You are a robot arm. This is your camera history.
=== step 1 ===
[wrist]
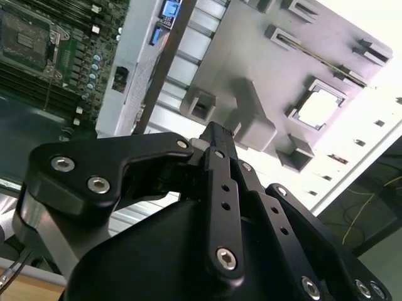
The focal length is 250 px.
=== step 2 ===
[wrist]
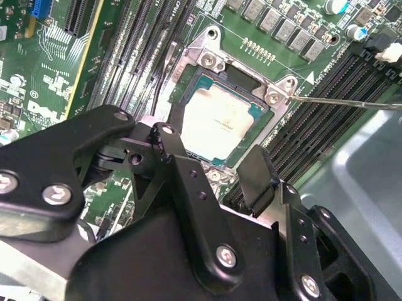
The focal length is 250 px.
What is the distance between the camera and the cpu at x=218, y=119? The camera is 16 cm from the cpu at x=218, y=119.
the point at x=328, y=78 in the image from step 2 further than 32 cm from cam nope
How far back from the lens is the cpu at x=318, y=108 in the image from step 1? Estimated at 35 cm.
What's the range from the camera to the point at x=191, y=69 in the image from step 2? 15 cm or so.
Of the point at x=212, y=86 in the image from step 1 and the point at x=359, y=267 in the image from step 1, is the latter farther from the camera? nope
